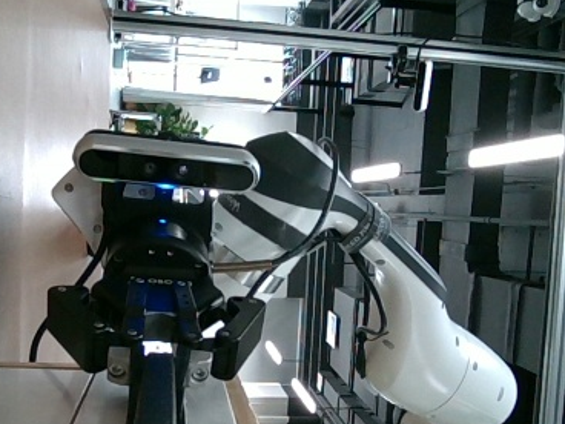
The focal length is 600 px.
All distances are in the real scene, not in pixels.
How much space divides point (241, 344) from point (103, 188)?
125 mm

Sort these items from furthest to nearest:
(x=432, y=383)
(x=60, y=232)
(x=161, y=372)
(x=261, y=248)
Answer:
(x=60, y=232) → (x=432, y=383) → (x=261, y=248) → (x=161, y=372)

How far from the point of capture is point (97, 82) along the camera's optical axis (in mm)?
1189

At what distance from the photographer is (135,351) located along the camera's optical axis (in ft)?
0.863

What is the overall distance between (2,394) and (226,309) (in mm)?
140

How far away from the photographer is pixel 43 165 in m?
0.714

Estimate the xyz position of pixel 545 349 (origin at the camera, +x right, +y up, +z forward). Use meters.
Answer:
(0.672, -0.354, 1.562)

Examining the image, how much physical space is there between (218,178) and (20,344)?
413mm

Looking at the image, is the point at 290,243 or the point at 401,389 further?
the point at 401,389

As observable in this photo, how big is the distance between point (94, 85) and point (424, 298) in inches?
32.81

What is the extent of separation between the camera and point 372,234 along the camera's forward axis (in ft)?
1.846

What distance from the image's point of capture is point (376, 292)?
23.59 inches

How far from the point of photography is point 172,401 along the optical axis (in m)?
0.208

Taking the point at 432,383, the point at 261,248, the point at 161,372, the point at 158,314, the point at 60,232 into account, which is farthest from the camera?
the point at 60,232

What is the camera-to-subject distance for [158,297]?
302 millimetres

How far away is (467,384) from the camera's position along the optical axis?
2.064ft

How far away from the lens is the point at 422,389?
2.025 feet

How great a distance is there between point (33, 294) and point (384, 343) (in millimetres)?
403

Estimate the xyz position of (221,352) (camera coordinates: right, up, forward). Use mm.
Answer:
(-31, -72, 300)

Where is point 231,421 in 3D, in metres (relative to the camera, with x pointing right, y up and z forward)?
(-0.025, -0.102, 0.281)

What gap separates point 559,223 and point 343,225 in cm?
118.9

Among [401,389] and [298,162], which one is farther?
[401,389]
